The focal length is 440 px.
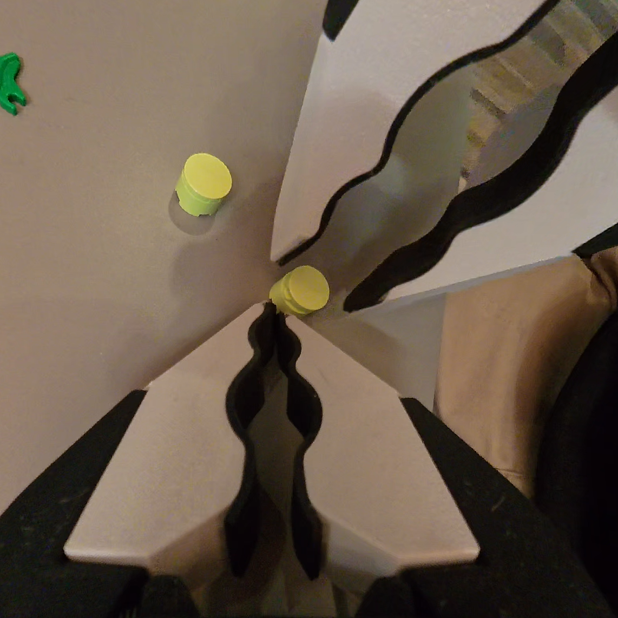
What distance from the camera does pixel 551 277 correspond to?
12.73 inches

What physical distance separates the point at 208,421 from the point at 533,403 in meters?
0.255

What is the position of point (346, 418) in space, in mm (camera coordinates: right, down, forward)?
(7, 23, 88)

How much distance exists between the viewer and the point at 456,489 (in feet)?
0.241

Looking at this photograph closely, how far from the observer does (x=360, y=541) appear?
0.209 feet

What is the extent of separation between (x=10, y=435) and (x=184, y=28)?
156 mm

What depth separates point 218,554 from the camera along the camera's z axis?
0.212ft

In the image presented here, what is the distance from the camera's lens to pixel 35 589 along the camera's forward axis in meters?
0.054

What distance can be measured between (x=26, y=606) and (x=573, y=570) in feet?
0.251

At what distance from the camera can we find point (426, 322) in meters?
0.194

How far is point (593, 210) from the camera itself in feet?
0.321

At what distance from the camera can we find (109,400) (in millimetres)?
119

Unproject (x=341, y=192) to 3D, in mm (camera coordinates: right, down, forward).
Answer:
(7, -27, 111)

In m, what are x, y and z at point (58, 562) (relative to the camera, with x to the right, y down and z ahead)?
(-0.037, 0.037, 0.057)

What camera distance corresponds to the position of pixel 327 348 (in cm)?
11.2
